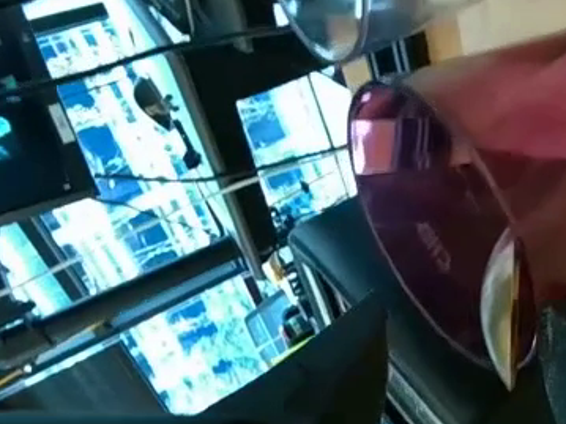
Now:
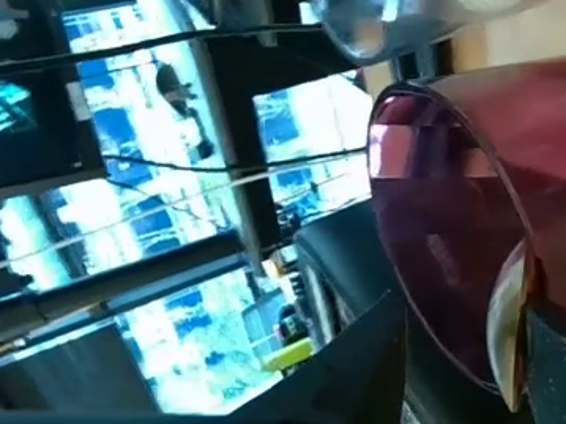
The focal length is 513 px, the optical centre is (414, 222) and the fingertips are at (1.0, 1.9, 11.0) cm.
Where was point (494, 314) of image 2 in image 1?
[488, 295]
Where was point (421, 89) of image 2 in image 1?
[395, 85]
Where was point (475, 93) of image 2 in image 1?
[447, 85]
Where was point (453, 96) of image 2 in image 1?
[425, 91]
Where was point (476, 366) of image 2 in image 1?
[473, 346]
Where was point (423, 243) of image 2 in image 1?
[413, 233]
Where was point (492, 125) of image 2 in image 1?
[467, 114]
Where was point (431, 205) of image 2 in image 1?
[417, 196]
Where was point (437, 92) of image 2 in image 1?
[410, 87]
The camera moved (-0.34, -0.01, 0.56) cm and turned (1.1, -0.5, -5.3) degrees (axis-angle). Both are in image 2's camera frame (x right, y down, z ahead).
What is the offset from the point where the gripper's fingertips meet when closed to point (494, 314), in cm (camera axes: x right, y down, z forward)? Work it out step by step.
Match in image 1: (488, 295)
Lens distortion: small
Without the rotation = (488, 295) rotated by (-1.1, 0.5, 5.3) degrees = (485, 312)
Parallax in x = 485 - 494 = -9 px, too small to triangulate
Estimated depth ~ 11.8 cm
Right of the camera = (x - centre x) * depth / focal length = (494 - 414) * 11.8 / 513 = 1.8 cm
Down from the camera = (y - centre y) * depth / focal length = (314 - 222) * 11.8 / 513 = 2.1 cm
Offset = (right, down, depth) - fingertips = (1.8, 2.1, 11.8) - (1.0, 1.9, 11.0) = (0.8, 0.2, 0.8) cm
Would the fingertips close on that exact spot? maybe
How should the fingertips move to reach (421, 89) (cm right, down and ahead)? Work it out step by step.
Match in image 1: (395, 85)
Lens distortion: small, but the parallax is too slight for a reliable depth
Estimated depth ~ 13.1 cm
Right of the camera = (x - centre x) * depth / focal length = (421 - 414) * 13.1 / 513 = 0.2 cm
Down from the camera = (y - centre y) * depth / focal length = (89 - 222) * 13.1 / 513 = -3.4 cm
Offset = (right, down, depth) - fingertips = (0.2, -3.4, 13.1) - (1.0, 1.9, 11.0) = (-0.8, -5.3, 2.1) cm
Would the fingertips close on that exact spot? no
